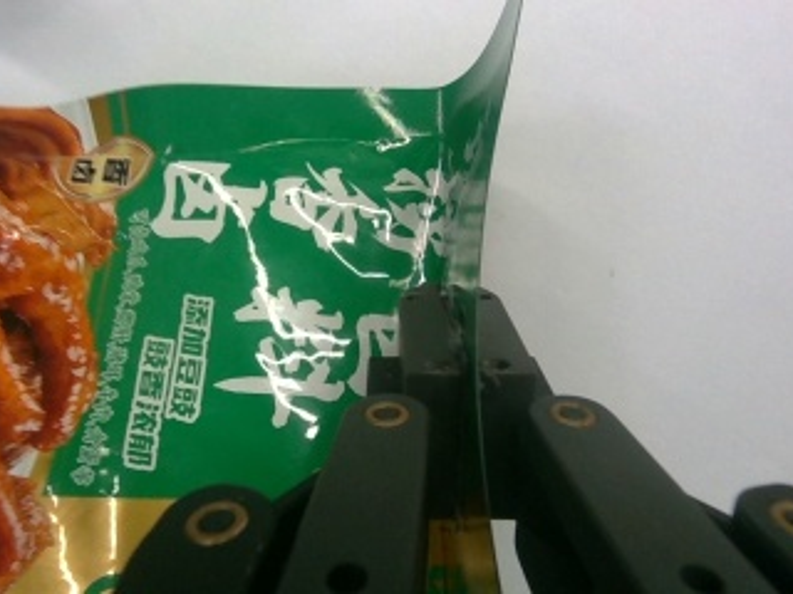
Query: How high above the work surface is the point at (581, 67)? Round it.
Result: 0in.
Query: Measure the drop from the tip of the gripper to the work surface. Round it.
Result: 1in.
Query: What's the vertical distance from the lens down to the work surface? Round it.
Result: 5in.
